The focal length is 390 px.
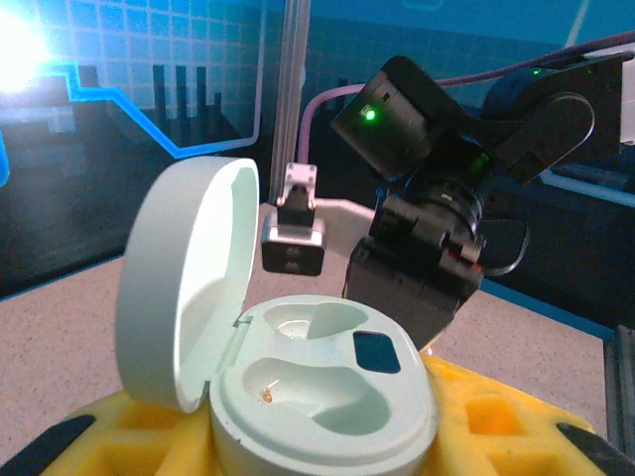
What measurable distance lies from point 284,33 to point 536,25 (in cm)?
46.8

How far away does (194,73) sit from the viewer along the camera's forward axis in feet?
2.192

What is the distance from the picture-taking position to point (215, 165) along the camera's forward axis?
0.062m

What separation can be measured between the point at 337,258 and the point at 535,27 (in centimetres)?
49.0

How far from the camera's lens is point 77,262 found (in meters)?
0.611

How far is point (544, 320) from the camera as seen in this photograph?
63.2 cm

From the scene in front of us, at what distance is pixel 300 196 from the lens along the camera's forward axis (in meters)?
0.238

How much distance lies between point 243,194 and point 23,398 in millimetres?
447

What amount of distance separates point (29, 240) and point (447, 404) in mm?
642

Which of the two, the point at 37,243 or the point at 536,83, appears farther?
the point at 37,243

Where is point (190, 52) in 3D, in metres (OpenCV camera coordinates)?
(-0.214, -0.312, 0.644)

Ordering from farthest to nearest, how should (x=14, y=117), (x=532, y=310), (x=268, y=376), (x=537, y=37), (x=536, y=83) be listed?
(x=532, y=310) > (x=537, y=37) > (x=14, y=117) > (x=536, y=83) > (x=268, y=376)

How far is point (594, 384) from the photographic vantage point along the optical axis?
1.683 ft

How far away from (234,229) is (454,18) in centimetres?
70.8

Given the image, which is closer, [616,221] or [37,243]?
[37,243]

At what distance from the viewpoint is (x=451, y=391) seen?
2.66 inches

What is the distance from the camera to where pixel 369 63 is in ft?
2.464

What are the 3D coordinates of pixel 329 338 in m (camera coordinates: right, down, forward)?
(0.003, 0.021, 0.079)

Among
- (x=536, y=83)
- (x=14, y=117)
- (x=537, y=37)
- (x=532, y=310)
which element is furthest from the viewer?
(x=532, y=310)

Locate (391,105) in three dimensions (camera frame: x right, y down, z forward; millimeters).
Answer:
(48, -86, 251)

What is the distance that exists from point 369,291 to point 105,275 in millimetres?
527

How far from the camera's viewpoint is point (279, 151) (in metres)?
0.907

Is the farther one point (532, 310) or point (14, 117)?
point (532, 310)
